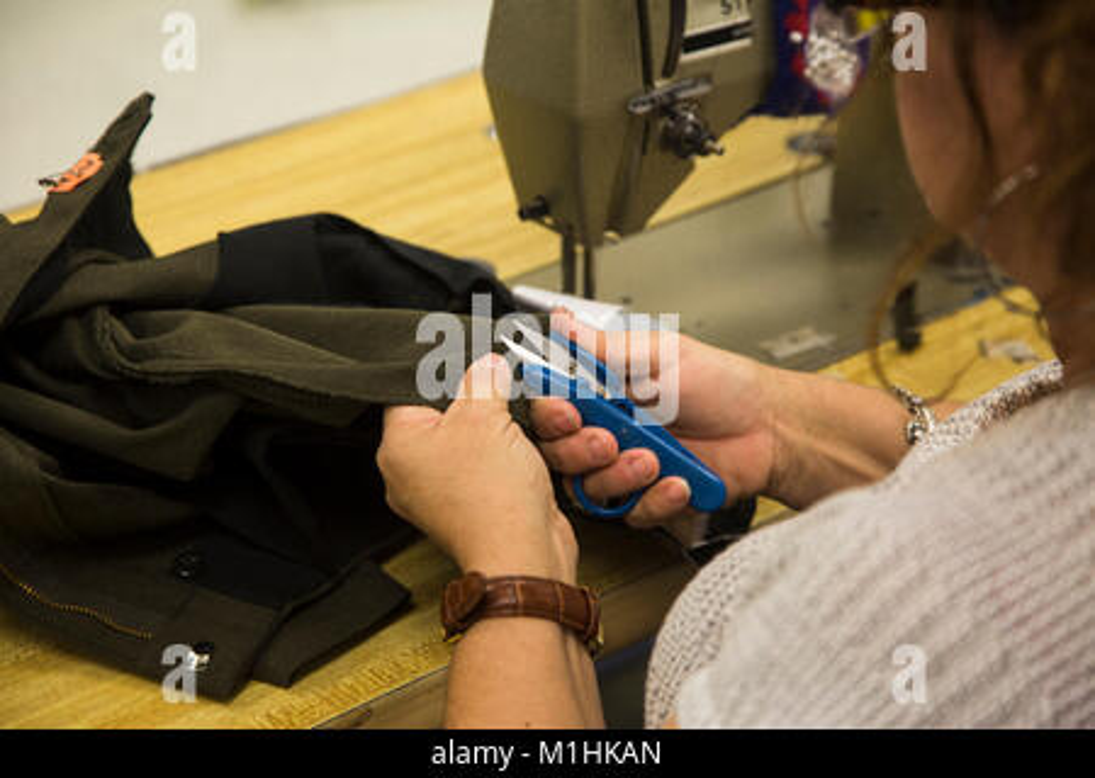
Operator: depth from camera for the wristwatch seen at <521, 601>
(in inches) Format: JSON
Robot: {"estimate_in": 25.2}
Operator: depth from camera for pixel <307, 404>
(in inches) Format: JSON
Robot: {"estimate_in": 27.0}
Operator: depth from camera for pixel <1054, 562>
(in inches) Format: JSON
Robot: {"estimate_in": 22.3}
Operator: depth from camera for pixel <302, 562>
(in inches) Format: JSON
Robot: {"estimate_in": 27.9}
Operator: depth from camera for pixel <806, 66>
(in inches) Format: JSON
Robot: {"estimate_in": 33.8}
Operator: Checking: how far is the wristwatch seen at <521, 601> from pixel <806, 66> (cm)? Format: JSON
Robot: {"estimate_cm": 36.3}
